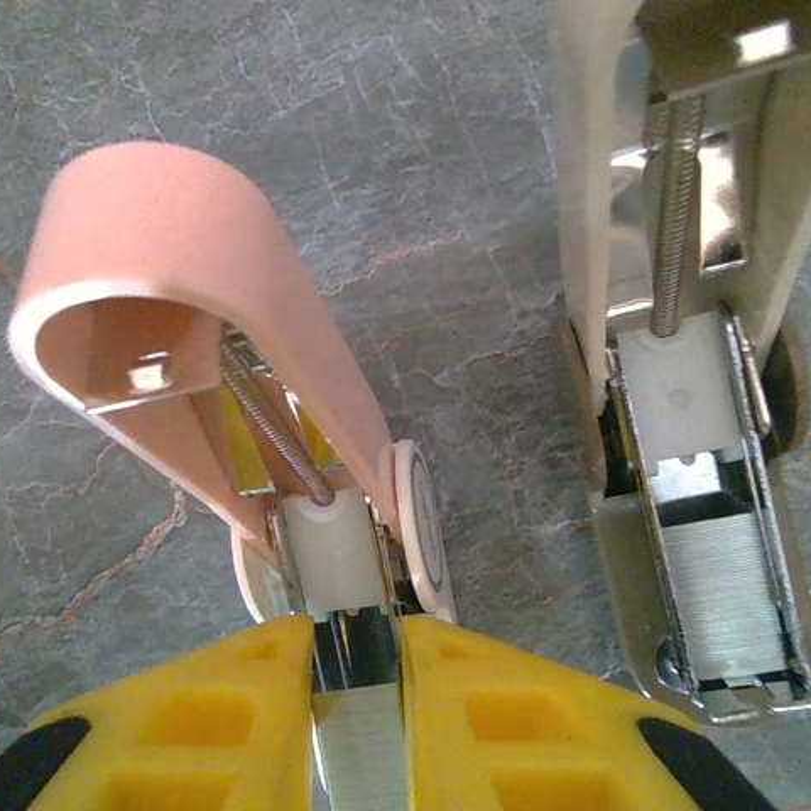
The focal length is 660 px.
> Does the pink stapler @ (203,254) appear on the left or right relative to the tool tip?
left
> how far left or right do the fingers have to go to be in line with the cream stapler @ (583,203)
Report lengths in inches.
right 0.8 inches
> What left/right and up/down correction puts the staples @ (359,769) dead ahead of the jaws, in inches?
left 0.0 inches, then down 0.5 inches
